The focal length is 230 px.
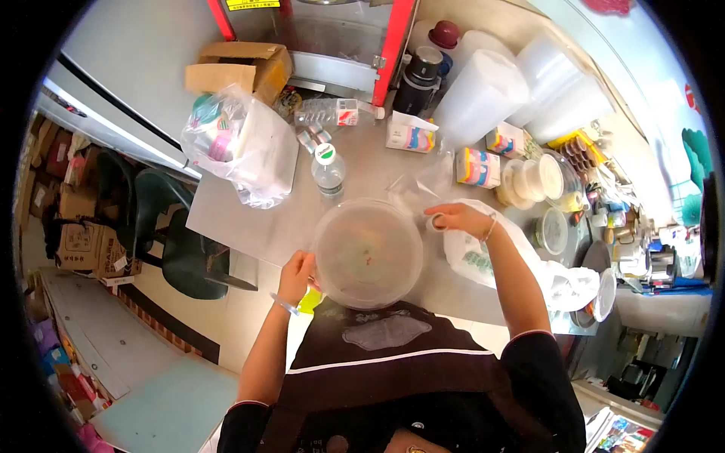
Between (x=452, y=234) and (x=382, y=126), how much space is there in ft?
1.12

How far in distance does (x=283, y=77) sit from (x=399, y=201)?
0.42 m

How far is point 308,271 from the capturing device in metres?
0.44

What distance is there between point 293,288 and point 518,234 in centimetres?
54.3

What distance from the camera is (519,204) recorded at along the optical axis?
543 millimetres

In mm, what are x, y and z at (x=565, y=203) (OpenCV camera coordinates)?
(744, -97, 615)

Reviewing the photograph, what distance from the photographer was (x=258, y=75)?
347 millimetres

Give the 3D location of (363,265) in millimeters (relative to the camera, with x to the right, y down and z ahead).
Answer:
(-3, 73, 466)

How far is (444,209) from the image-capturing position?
1.513ft

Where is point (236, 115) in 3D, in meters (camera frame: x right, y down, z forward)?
(-0.284, -0.252, 0.412)

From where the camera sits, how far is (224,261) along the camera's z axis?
77.6cm

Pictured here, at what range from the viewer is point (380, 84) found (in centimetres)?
47.1

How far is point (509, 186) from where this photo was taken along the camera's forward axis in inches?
21.03

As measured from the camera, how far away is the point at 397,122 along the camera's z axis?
51.2 cm

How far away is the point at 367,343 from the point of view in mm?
265
